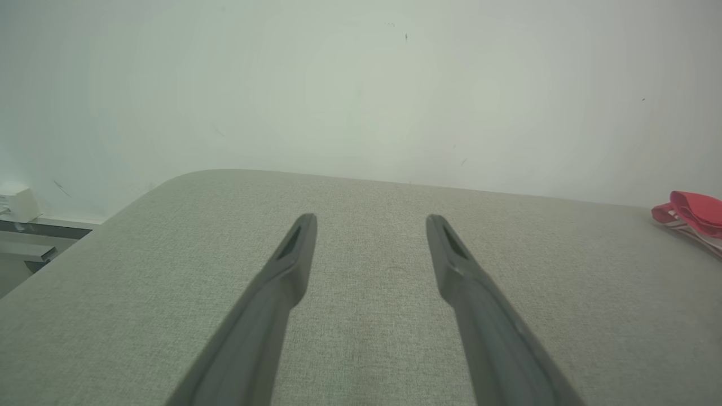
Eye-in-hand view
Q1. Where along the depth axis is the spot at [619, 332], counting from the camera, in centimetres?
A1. around 24.1 cm

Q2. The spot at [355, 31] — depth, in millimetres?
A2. around 541 mm

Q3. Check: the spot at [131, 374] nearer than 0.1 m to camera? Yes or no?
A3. no

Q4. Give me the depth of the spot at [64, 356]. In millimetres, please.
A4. around 184 mm

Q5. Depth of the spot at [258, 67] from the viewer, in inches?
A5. around 22.4 in

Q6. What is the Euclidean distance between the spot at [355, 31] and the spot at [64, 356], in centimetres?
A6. around 62.6 cm

